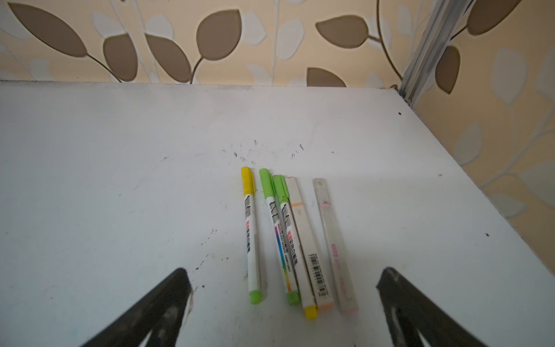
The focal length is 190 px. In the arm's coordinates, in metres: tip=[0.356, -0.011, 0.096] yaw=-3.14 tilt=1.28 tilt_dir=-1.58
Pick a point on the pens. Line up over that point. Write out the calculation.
Pens: at (252, 234)
Going straight down, the gripper lands at: (277, 320)
Error right in the picture ≈ -0.026 m
Error up in the picture ≈ 0.063 m
Picture right, in the arm's axes = (cos(yaw), sin(yaw)) = (cos(-3.14), sin(-3.14)) = (-1.000, -0.002)
Picture up, in the arm's axes = (-sin(yaw), cos(yaw)) = (0.002, -1.000)
Move = error right × picture right + error up × picture up = -0.026 × (-1.000, -0.002) + 0.063 × (0.002, -1.000) = (0.026, -0.063) m
Goal = tip + move = (0.356, -0.011) + (0.026, -0.063) = (0.382, -0.074) m
Length of the move = √(0.026² + (-0.063)²) = 0.068 m
Already lined up (within 0.02 m)? 0.068 ≥ 0.02, so no
